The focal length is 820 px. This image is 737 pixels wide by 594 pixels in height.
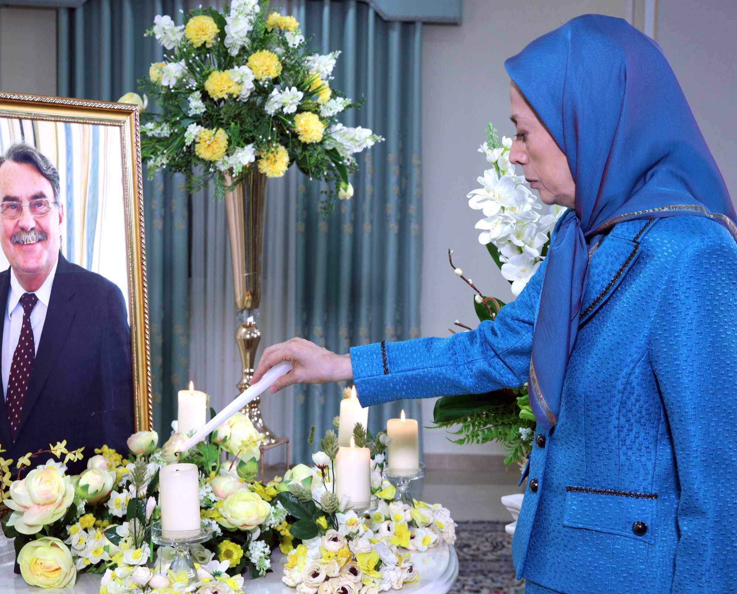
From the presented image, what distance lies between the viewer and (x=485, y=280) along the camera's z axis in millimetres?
4854

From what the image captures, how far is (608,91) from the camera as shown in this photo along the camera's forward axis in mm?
1099

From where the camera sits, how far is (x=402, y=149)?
4.65 metres

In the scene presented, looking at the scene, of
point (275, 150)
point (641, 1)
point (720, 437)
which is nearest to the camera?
point (720, 437)

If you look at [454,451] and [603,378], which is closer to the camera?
[603,378]

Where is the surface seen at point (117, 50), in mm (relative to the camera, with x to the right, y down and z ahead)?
(-1372, -1345, 4450)

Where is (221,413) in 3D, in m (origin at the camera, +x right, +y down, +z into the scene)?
(-0.25, 0.20, 1.40)

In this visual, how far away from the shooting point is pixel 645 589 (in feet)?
3.62

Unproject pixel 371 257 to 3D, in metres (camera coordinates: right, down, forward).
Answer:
(0.02, -0.22, 4.67)

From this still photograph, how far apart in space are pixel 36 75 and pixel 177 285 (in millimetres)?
1431

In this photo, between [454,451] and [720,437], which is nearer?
[720,437]

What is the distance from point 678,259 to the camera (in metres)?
1.06

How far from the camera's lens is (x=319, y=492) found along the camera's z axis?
58.7 inches

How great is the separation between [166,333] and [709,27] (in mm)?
3355

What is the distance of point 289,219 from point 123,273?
2.68 meters

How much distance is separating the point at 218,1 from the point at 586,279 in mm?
3943

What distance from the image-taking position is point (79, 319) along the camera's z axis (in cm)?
190

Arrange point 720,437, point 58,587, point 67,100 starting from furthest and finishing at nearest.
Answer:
point 67,100
point 58,587
point 720,437

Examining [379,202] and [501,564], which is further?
[379,202]

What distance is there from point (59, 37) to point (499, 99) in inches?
97.1

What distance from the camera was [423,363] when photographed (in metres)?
1.32

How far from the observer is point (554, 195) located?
1.20 metres

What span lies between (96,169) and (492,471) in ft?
11.5
